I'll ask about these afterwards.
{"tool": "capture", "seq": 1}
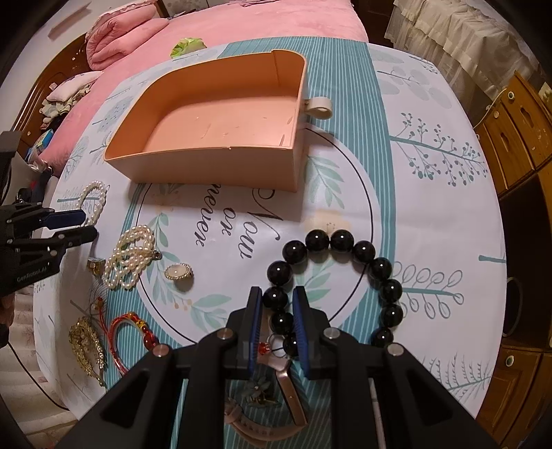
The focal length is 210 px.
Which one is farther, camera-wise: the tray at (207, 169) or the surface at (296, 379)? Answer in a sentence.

Given the tray at (207, 169) and the surface at (296, 379), the farther one from the lens is the tray at (207, 169).

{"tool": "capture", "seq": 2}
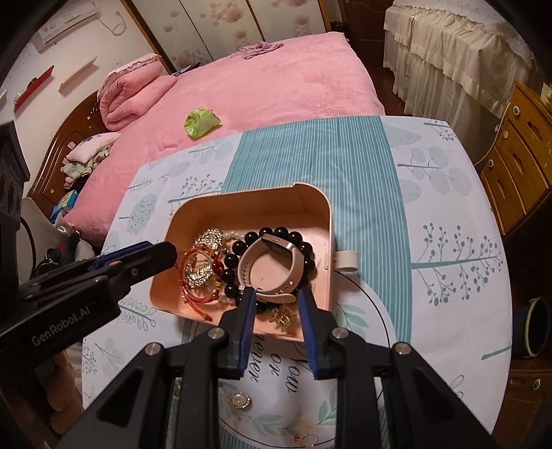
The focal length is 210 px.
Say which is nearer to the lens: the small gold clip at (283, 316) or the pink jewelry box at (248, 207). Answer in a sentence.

The nearer to the camera, of the small gold clip at (283, 316) and the pink jewelry box at (248, 207), is the small gold clip.

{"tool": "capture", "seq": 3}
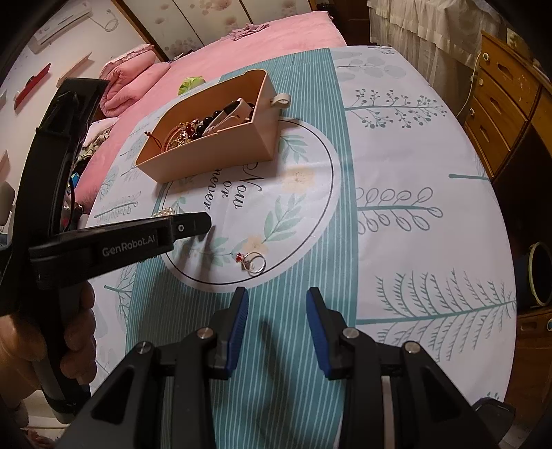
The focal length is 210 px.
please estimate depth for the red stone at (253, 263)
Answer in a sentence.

In camera coordinates, the red stone at (253, 263) has a depth of 16.0 cm.

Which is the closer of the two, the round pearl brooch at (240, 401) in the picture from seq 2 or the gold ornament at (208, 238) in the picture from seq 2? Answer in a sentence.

Looking at the round pearl brooch at (240, 401) in the picture from seq 2 and the gold ornament at (208, 238) in the picture from seq 2, what sits nearer the lens is the round pearl brooch.

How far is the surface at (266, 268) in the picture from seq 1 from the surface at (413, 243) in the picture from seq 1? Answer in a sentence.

A string stretched from the surface at (266, 268) in the picture from seq 1 to the surface at (413, 243) in the picture from seq 1 would measure 10.5 cm.

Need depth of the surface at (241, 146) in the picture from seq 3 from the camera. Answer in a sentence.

Seen from the camera, the surface at (241, 146) in the picture from seq 3 lies at a depth of 17.8 cm.

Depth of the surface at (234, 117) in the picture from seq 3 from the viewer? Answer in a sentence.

Along the camera's viewing axis, the surface at (234, 117) in the picture from seq 3 is 18.1 cm out.

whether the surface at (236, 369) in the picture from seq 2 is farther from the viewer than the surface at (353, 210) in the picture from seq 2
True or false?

False.

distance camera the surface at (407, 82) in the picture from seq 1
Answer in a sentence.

The scene depth at the surface at (407, 82) in the picture from seq 1 is 17.2 cm.

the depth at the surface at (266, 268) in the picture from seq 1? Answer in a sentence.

The z-distance from the camera to the surface at (266, 268) in the picture from seq 1 is 13.6 cm.

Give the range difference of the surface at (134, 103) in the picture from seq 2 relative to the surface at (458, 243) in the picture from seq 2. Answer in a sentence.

Along the optical axis, the surface at (134, 103) in the picture from seq 2 is offset behind the surface at (458, 243) in the picture from seq 2 by 95.2 cm.

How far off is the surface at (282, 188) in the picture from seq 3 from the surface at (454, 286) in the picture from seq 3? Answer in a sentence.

The distance separating the surface at (454, 286) in the picture from seq 3 and the surface at (282, 188) in the picture from seq 3 is roughly 15.6 cm.

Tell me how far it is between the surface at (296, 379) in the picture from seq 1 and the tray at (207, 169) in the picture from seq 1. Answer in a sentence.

The Euclidean distance from the surface at (296, 379) in the picture from seq 1 to the tray at (207, 169) in the picture from seq 1 measures 15.3 cm.

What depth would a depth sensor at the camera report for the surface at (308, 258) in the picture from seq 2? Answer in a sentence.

The depth of the surface at (308, 258) in the picture from seq 2 is 18.7 cm.

